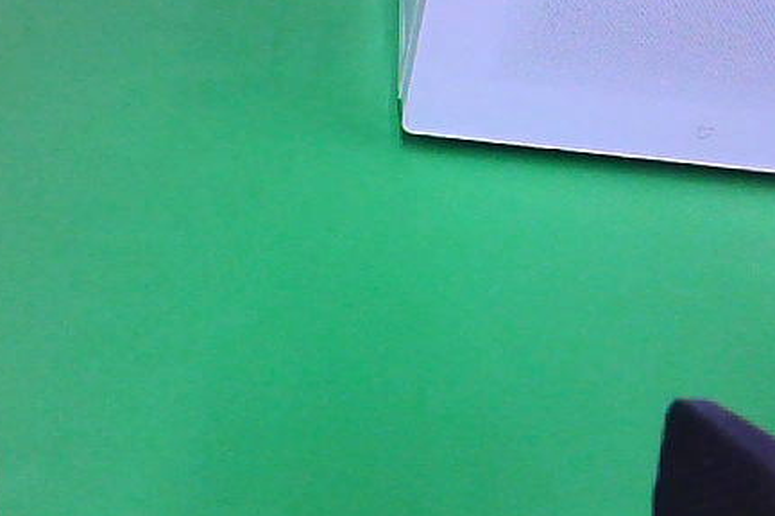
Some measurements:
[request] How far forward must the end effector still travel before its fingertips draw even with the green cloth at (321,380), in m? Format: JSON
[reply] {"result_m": 0.283}
